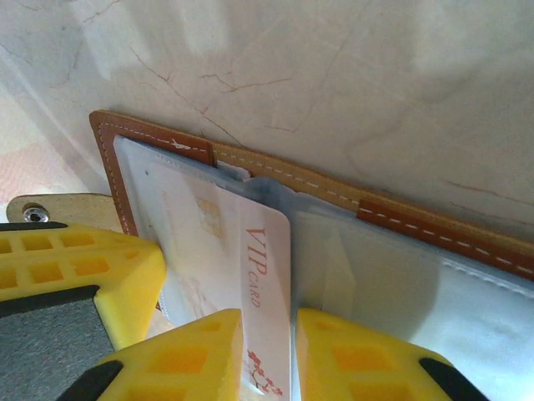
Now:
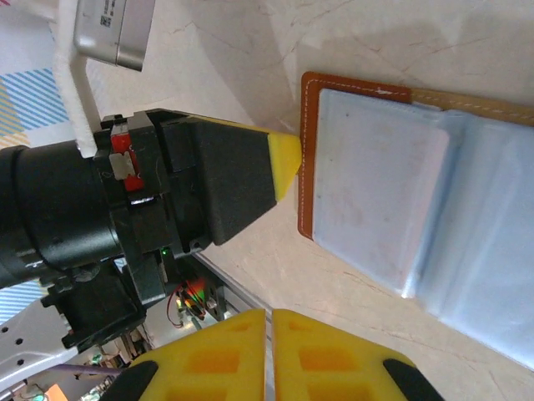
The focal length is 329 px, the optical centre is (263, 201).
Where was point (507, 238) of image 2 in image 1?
hidden
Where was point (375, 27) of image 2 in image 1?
[157, 44]
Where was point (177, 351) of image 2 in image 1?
on the gripper
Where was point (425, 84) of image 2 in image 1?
[230, 135]
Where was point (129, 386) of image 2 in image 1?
on the gripper
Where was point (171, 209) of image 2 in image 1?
out of view
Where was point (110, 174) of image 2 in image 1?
moved
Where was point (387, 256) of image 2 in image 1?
hidden
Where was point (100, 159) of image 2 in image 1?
moved
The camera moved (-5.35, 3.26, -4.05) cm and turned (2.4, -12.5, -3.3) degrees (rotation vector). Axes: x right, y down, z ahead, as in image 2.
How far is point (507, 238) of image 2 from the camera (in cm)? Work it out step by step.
In image 1: hidden, so can't triangulate
Depth ≈ 11.9 cm
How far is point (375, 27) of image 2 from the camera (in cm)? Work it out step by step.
In image 1: (157, 44)
Lens distortion: small
Corrected for the turn = (157, 44) rotated by (-2.4, 12.5, 3.3) degrees = (241, 63)
Parallax in x = 241 - 375 = -134 px
Pixels from centre = 241 - 263 = -22 px
Depth = (focal length · move right - pixels from centre · move ahead) / parallax = (329 · (-5.35) - (-22) · (-4.05)) / (-134) = (-1760.15 - 89.1) / (-134) = -1849.25 / (-134) = 13.8 cm
